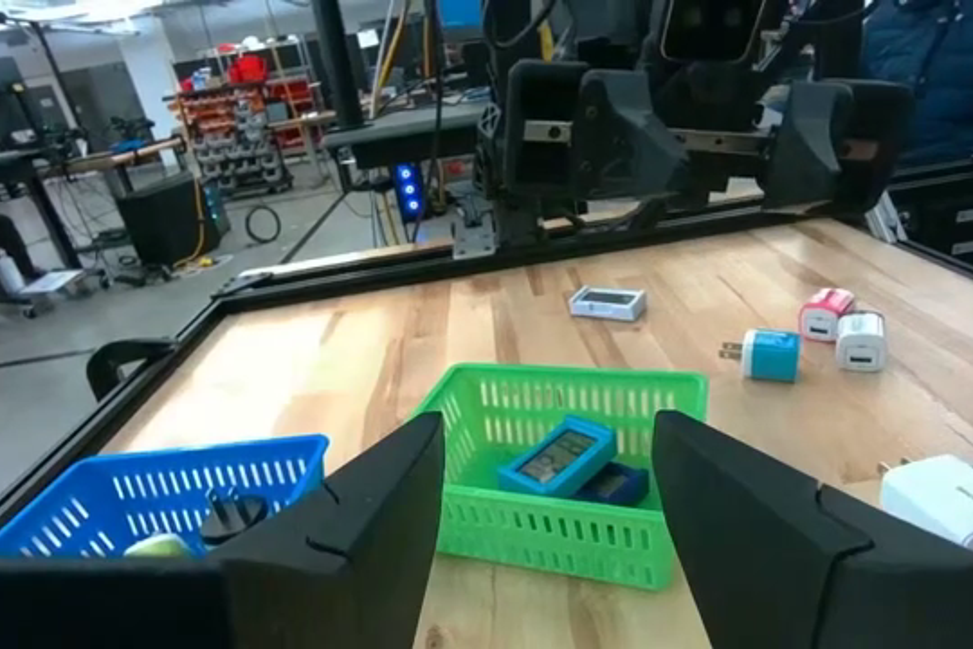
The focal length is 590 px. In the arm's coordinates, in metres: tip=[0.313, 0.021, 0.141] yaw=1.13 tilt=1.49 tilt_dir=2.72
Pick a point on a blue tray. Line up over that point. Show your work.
Blue tray: pixel (123, 498)
Going straight down, the gripper lands: below the image
Error right in the image: about -0.247 m
Error up in the image: about 0.165 m
Image right, in the arm's axes = (cos(yaw), sin(yaw)) = (cos(1.13), sin(1.13)) = (0.427, 0.904)
Image up, in the arm's axes = (-sin(yaw), cos(yaw)) = (-0.904, 0.427)
Move = error right * image right + error up * image up = -0.247 * (0.427, 0.904) + 0.165 * (-0.904, 0.427) = (-0.255, -0.153) m
Goal = tip + move = (0.313, 0.021) + (-0.255, -0.153) = (0.058, -0.132) m
Length of the move = sqrt((-0.255)^2 + (-0.153)^2) = 0.297 m
Lined up to begin with (within 0.02 m)? 0.297 >= 0.02, so no
